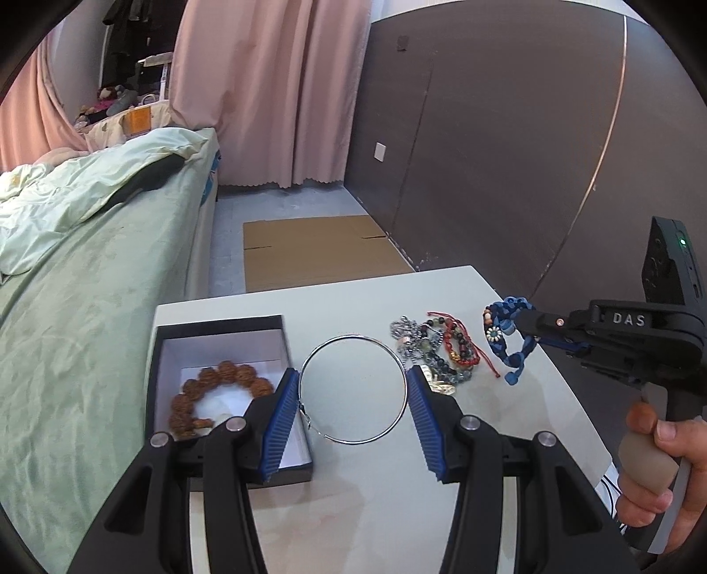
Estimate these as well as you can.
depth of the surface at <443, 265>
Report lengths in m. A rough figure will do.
0.98 metres
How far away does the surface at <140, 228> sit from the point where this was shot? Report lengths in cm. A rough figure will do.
37 centimetres
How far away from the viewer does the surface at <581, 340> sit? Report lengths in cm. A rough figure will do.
13 centimetres
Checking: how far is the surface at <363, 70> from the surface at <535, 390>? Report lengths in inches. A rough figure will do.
70 inches
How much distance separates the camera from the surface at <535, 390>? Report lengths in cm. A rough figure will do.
25 centimetres
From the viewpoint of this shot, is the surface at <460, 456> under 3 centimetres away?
no
